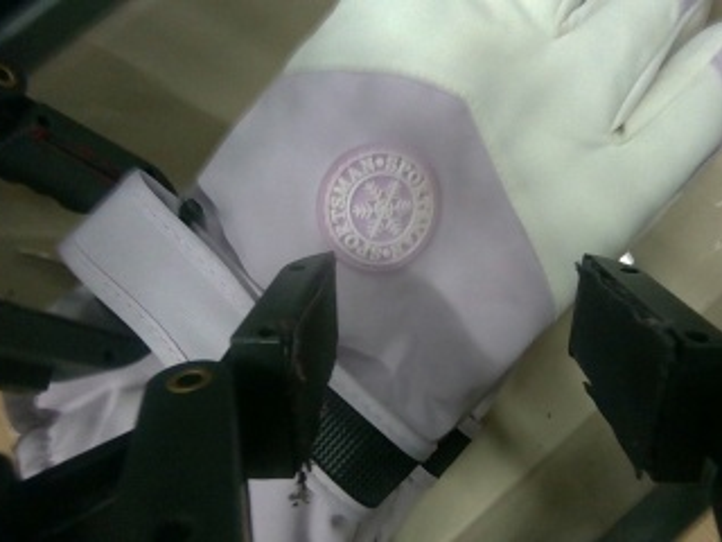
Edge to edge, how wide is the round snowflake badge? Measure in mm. 28
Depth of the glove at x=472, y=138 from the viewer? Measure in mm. 120
